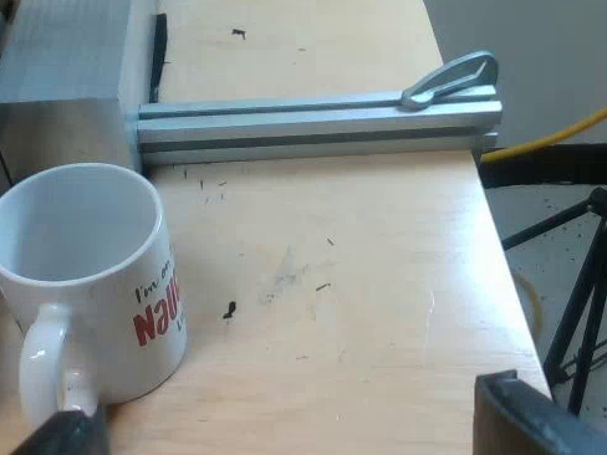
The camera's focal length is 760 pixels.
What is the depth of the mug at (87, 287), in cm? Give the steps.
Actual size ~ 12.1 cm
Endpoints: (57, 167), (116, 402)
Size in pixels = sqrt((116 - 57)**2 + (402 - 167)**2) = 242 px
Distance = focal length * actual size / size in pixels = 760 * 12.1 / 242 = 38.0 cm
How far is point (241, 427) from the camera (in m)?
0.381
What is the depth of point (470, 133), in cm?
51.5
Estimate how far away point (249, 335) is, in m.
0.419
